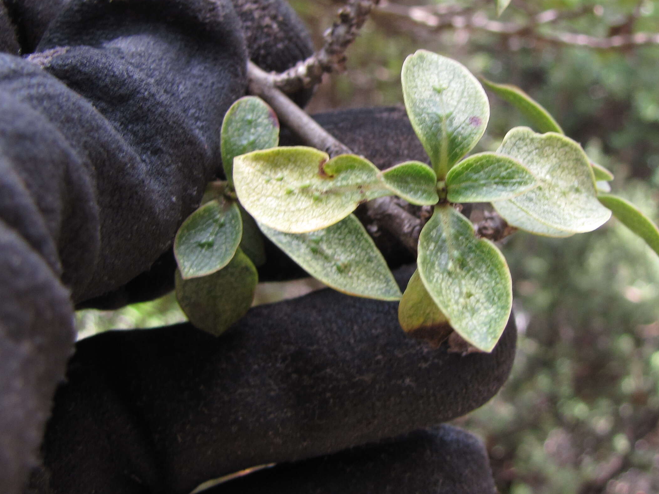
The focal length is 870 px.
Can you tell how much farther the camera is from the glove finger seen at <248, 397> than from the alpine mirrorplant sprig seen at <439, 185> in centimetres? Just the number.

2.8

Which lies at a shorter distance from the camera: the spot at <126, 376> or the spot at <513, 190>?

spot at <513, 190>

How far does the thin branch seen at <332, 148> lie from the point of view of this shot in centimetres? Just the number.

13.1

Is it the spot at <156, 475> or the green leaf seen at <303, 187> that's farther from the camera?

spot at <156, 475>

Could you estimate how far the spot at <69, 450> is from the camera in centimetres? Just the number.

13.9

